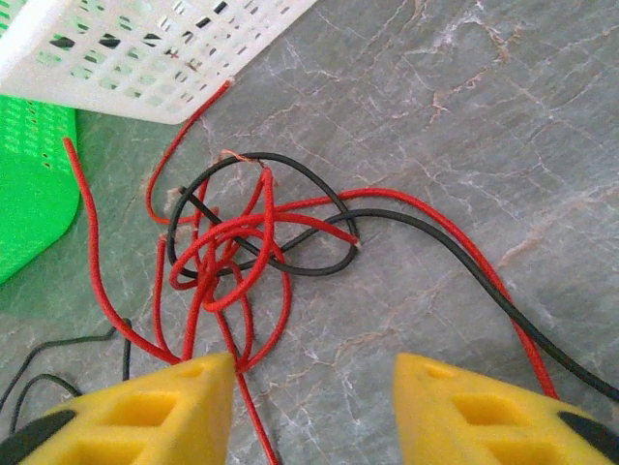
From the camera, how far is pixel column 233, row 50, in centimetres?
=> 20.0 centimetres
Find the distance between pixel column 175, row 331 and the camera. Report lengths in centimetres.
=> 20.8 centimetres
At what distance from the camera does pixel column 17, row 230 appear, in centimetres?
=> 25.4 centimetres
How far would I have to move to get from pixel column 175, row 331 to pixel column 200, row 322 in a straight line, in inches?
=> 0.8 inches
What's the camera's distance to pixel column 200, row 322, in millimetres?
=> 200 millimetres
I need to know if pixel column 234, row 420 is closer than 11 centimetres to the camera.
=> no
